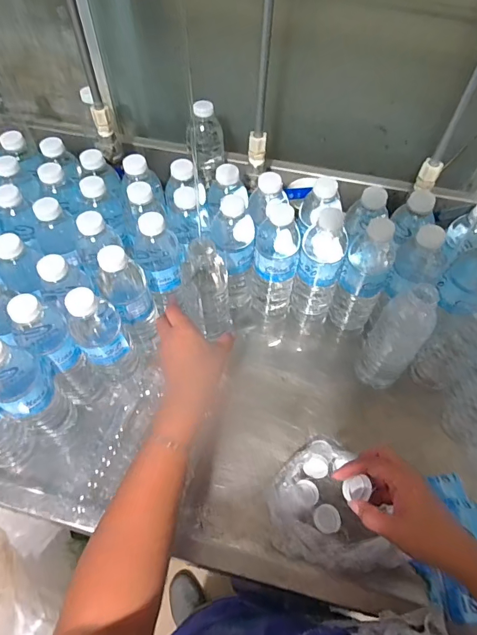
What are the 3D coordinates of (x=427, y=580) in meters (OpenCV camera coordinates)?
(0.217, 0.302, 0.469)

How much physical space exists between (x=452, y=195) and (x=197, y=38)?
0.524 meters

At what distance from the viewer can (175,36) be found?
0.730 m

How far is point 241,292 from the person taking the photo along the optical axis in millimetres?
673

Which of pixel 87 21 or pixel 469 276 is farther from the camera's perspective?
pixel 87 21

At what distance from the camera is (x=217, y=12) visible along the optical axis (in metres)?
0.701

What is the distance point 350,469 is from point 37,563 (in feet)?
2.279

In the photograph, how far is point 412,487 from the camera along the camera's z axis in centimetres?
39.0

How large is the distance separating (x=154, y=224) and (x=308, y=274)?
21.3 centimetres

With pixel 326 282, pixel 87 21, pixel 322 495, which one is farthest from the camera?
pixel 87 21

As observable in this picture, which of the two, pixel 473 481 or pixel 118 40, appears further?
pixel 118 40

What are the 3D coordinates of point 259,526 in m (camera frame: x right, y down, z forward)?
(0.026, 0.257, 0.501)

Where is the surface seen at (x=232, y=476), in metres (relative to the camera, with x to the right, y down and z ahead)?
(-0.008, 0.207, 0.531)

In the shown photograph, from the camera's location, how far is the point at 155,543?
0.354 metres

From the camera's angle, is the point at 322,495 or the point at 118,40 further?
the point at 118,40

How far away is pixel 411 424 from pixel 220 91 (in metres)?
0.662

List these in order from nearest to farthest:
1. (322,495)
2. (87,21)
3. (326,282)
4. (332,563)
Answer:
1. (332,563)
2. (322,495)
3. (326,282)
4. (87,21)

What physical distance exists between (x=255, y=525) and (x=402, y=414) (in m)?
0.260

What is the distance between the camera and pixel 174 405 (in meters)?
0.427

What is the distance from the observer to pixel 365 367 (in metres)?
0.556

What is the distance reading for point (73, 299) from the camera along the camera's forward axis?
43.5 cm

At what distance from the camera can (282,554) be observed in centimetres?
48.4

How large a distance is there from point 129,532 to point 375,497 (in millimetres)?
263
